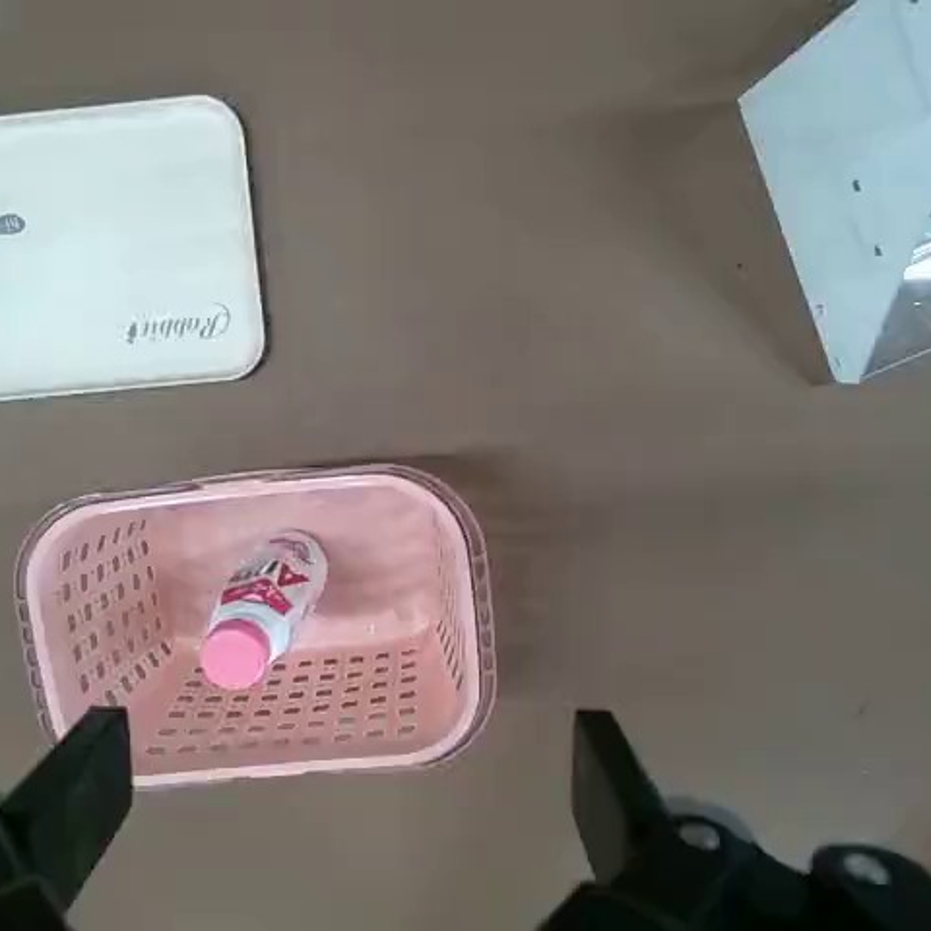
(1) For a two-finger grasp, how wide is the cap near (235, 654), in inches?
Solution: 1.6 in.
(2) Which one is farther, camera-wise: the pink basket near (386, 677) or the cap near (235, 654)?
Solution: The pink basket.
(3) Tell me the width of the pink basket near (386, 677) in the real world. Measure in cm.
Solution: 20.0 cm.
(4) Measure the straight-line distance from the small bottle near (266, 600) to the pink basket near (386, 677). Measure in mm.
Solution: 154 mm.
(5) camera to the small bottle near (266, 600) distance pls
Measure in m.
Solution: 0.483 m.
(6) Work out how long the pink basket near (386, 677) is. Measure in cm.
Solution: 29.6 cm.
